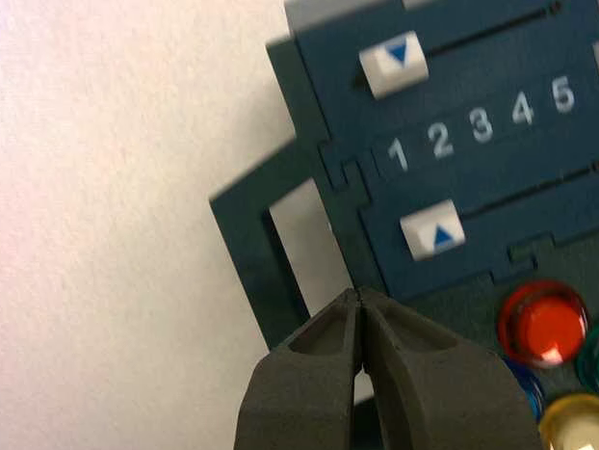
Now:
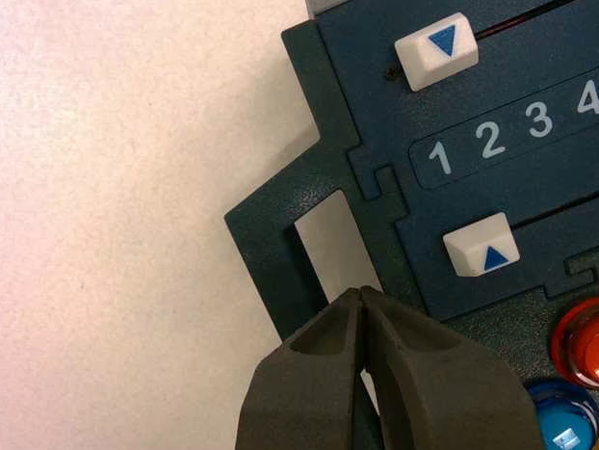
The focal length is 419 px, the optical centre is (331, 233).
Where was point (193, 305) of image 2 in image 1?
[169, 307]
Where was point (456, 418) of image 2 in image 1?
on the gripper
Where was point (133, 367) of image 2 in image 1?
[106, 369]
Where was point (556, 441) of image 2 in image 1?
hidden
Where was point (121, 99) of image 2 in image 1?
[116, 112]
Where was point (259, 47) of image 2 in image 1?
[245, 72]
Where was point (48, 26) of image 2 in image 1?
[56, 46]
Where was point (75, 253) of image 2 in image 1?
[60, 254]
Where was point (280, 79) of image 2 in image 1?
[263, 99]
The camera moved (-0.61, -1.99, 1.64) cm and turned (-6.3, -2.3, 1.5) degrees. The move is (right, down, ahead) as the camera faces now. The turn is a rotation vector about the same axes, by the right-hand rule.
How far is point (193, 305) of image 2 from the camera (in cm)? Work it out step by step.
In image 1: (169, 307)
Lens distortion: small
Without the rotation = (169, 307) rotated by (6.3, 2.3, -1.5) degrees = (191, 263)
Shift in y = 263 - 305 = -42 px
Pixels from centre = 263 - 233 = 30 px
Depth = (focal length × move down - pixels from centre × move ahead) / shift = (419 × (-1.99) - 30 × 1.64) / (-42) = (-833.81 - 49.2) / (-42) = -883.01 / (-42) = 21.0 cm
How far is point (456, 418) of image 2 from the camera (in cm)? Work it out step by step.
In image 1: it moves with the camera, so can't triangulate
Estimated depth ≈ 7.0 cm
